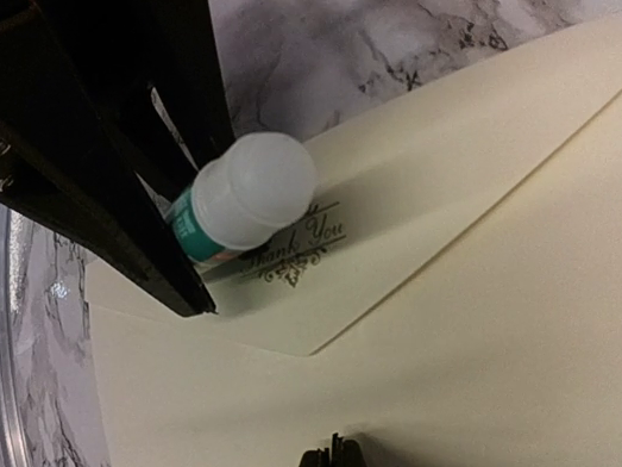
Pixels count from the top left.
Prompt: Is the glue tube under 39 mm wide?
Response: yes

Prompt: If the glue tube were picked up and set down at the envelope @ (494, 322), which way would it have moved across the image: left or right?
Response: right

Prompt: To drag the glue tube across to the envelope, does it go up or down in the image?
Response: down

